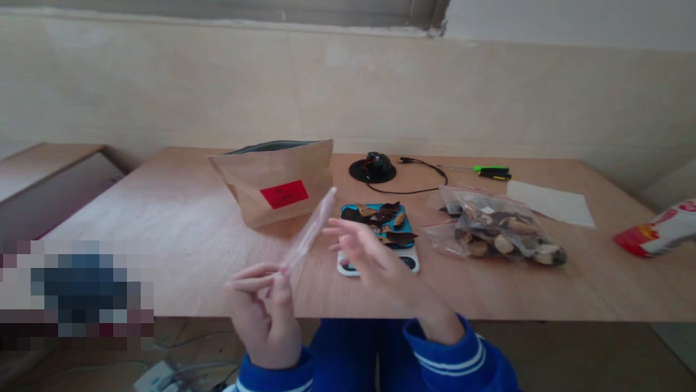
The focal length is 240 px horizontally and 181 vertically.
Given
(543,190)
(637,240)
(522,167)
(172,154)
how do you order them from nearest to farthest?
(637,240) < (543,190) < (522,167) < (172,154)

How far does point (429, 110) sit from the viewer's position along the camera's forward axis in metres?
0.571

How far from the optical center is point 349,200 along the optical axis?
53.5 cm

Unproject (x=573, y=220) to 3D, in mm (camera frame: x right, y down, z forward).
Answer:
(474, 68, 492)

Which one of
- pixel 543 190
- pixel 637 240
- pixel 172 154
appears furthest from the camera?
pixel 172 154

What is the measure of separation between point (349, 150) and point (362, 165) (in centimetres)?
11.0

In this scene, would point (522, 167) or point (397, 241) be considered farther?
point (522, 167)

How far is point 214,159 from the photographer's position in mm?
334

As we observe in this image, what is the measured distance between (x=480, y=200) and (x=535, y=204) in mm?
200

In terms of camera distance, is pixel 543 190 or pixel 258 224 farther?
pixel 543 190

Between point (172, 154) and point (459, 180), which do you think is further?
point (172, 154)

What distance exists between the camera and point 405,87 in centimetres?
52.7

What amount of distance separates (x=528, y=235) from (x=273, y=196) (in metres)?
0.430

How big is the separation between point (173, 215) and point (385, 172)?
0.469 meters

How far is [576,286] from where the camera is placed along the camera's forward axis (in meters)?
0.394

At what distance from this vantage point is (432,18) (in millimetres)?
408

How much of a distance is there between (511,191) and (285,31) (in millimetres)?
676

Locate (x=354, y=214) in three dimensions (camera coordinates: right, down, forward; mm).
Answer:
(13, 45, 481)

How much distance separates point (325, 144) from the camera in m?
0.373

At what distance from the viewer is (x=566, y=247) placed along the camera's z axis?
44.6 cm

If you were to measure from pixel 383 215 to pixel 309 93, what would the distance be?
42.4cm

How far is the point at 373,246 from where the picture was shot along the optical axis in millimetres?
258

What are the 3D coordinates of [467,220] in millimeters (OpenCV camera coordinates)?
(204, 56, 411)
